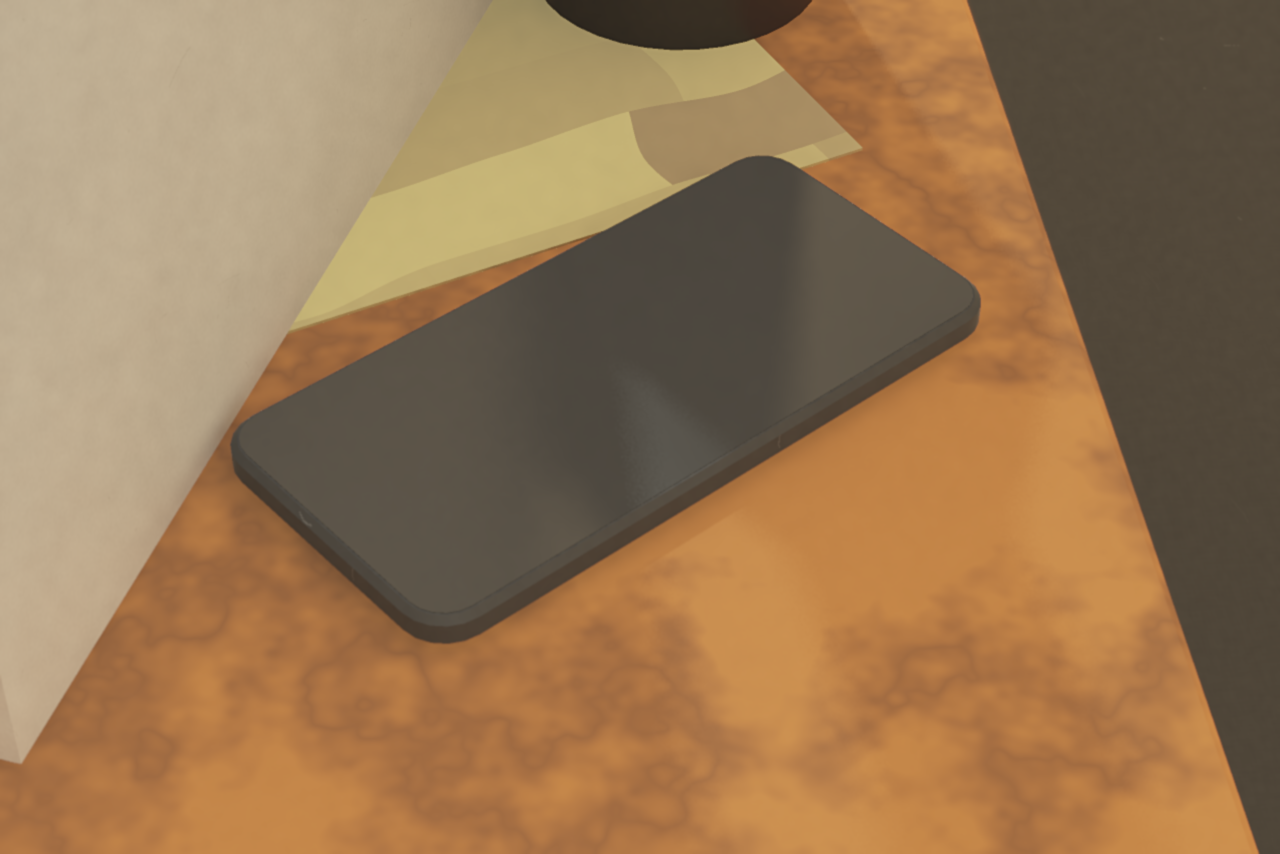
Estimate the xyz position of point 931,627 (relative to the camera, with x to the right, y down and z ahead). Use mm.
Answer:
(58, 40, 508)

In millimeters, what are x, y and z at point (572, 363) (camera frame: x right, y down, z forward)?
(-14, -14, 552)

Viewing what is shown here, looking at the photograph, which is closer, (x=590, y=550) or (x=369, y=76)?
(x=590, y=550)

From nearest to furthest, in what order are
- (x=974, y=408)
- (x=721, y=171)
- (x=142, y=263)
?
1. (x=142, y=263)
2. (x=974, y=408)
3. (x=721, y=171)

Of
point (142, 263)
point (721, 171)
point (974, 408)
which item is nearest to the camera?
point (142, 263)

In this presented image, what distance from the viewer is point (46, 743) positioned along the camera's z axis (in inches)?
19.04

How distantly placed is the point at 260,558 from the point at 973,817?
0.501ft

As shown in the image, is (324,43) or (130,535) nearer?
(130,535)

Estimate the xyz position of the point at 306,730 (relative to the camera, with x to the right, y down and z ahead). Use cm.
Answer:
(-6.3, 5.7, 48.7)

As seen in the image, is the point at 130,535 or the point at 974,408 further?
the point at 974,408

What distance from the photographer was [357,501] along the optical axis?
0.520 meters

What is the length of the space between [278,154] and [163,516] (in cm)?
8.1

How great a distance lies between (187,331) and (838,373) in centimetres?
13.8

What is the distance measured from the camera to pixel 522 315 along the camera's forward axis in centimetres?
56.3

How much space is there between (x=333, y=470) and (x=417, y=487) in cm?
1.8

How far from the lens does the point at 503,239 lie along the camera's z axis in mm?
597

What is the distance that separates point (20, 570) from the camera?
0.462 m

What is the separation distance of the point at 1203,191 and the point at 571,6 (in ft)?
4.731

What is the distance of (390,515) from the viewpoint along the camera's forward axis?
517 millimetres

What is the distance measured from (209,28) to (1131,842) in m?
0.232

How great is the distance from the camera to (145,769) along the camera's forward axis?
1.572 ft

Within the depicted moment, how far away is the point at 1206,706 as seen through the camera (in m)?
0.495

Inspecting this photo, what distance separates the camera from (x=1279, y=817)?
1.560 meters
